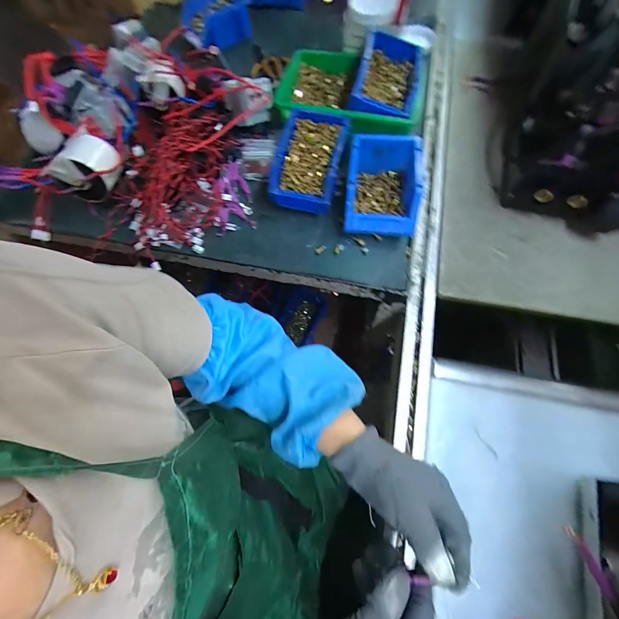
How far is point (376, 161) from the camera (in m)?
0.455
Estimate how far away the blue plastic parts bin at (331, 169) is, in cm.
52.1
